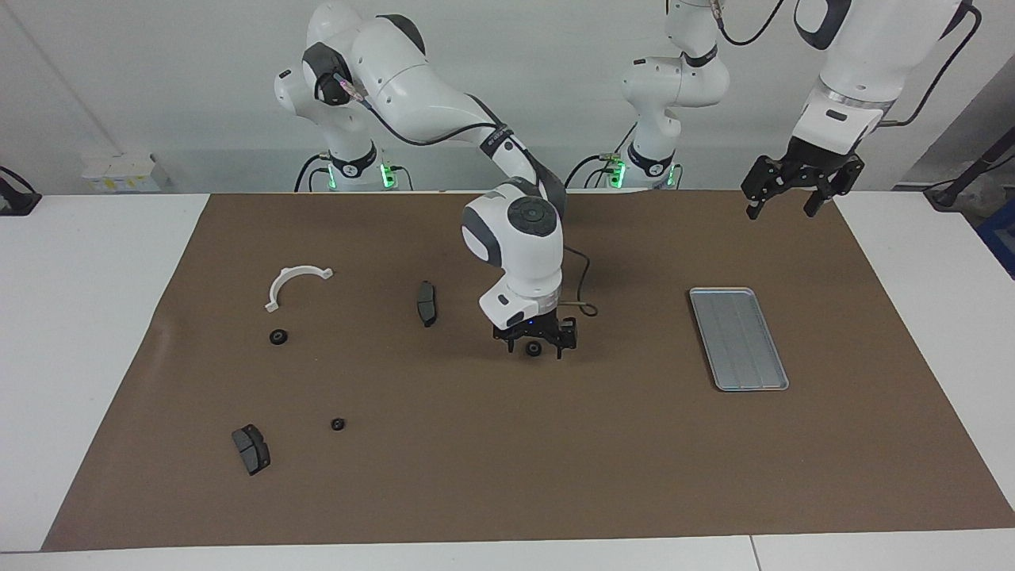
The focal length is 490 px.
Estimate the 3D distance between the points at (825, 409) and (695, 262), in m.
0.389
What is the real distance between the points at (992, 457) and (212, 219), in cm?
168.3
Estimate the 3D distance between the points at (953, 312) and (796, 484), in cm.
60.1
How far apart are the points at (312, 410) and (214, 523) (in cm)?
22.1
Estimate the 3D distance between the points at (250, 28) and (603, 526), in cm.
166.3
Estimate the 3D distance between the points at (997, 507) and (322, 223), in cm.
143.3
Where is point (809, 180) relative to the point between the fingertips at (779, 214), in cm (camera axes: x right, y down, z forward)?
0.4, -3.7, -6.7
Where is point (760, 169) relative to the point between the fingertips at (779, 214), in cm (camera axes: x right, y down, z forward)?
-6.8, -5.1, -7.5
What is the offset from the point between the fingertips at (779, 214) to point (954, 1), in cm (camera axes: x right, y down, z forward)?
1.8, -16.5, -27.0
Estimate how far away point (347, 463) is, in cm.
84.5
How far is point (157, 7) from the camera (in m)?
1.431
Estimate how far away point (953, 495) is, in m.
0.840
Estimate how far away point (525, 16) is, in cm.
150.1
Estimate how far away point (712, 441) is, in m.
0.879
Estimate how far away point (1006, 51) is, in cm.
169.0
